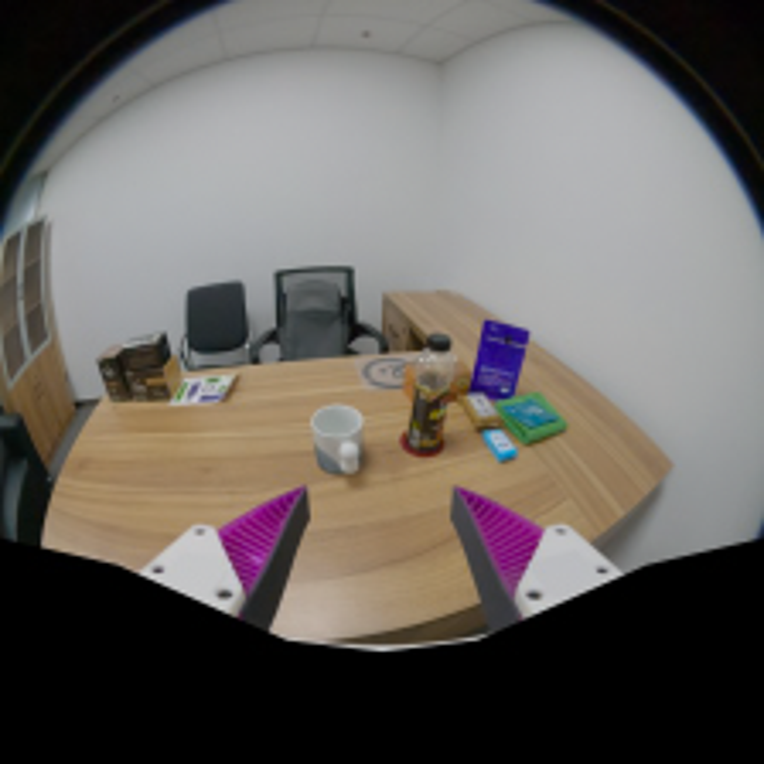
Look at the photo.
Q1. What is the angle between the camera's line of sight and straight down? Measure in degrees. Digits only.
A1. 59

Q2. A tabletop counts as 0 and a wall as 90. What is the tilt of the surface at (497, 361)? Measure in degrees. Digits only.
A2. 80

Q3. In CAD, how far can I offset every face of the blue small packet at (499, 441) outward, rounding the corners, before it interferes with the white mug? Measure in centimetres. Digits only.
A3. 25.2

